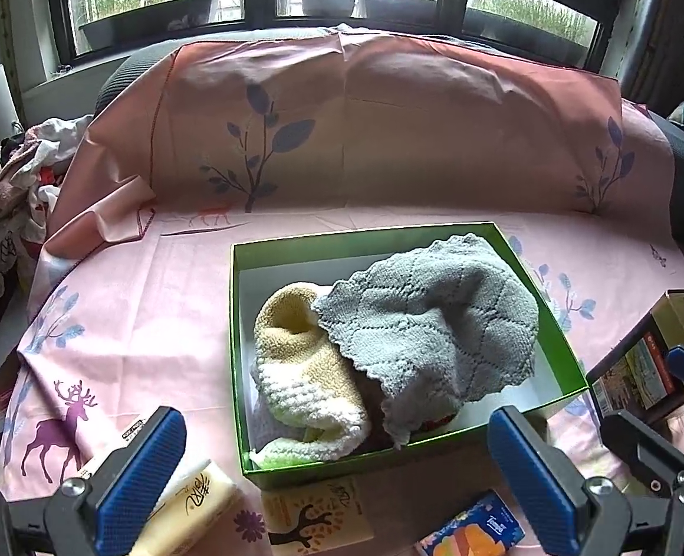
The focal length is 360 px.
farther from viewpoint the surface at 487,84 vs the surface at 93,88 = surface at 93,88
depth separation the surface at 72,327 to the surface at 546,112 (inches) = 7
farther item, the surface at 95,61 vs the surface at 417,2 = surface at 417,2
depth reading for the surface at 392,157 (inches) = 19
the surface at 417,2 → the surface at 95,61 length (inches) = 40
d(the surface at 72,327, the surface at 487,84) (inches) = 25
est. distance the surface at 93,88 to the surface at 392,157 (inches) = 35
